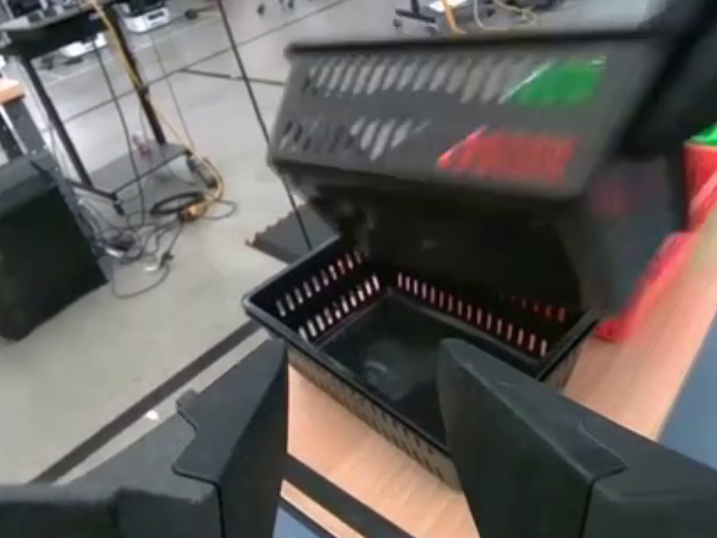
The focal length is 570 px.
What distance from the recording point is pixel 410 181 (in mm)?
196

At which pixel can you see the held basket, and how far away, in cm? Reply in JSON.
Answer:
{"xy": [470, 118], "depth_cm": 18.5}

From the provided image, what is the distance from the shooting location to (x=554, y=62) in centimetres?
17.4

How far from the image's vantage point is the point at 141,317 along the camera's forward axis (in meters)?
2.218

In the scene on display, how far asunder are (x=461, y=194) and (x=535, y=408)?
0.118m

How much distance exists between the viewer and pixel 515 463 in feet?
0.245

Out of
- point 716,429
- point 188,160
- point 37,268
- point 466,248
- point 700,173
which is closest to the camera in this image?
point 466,248

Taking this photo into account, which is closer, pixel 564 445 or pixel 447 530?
pixel 564 445

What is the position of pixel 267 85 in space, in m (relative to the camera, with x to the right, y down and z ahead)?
(-0.673, -1.350, 4.126)

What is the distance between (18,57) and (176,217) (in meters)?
1.071

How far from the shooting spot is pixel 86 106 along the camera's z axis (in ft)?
12.633

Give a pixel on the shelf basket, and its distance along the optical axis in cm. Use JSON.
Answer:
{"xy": [417, 338], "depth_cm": 35.4}

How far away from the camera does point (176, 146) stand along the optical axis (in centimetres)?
332.2

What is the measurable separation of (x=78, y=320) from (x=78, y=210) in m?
0.484

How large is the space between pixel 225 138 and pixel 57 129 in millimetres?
1043

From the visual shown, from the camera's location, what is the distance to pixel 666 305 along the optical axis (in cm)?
34.2

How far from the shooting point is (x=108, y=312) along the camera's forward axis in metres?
2.293

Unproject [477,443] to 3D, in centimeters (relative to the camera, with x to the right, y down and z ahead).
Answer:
(1.8, 2.6, 8.8)

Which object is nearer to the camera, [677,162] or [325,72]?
[677,162]
